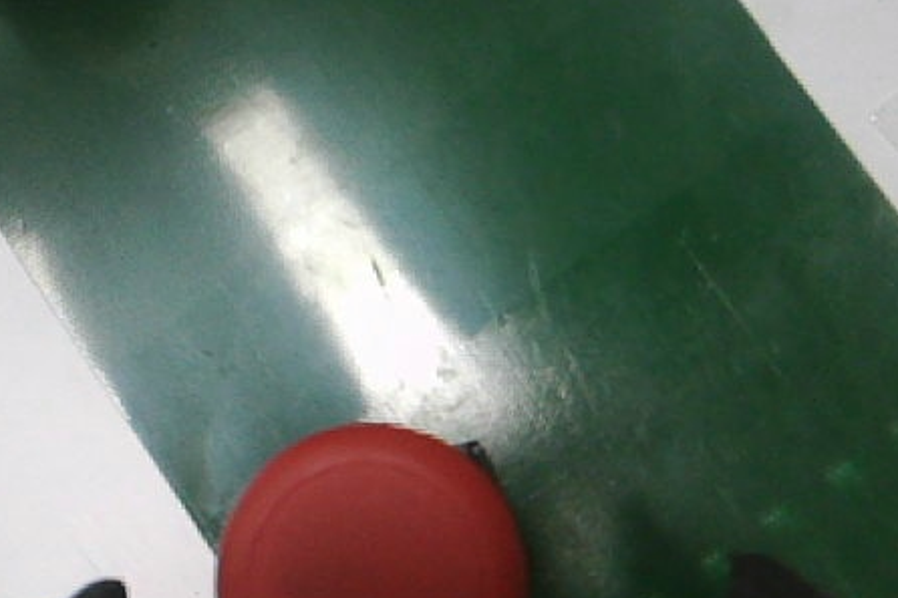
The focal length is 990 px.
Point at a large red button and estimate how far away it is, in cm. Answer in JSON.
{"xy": [371, 578], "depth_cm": 12.2}
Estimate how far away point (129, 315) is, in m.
0.20
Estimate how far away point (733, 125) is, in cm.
19.6
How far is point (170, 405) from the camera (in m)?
0.20
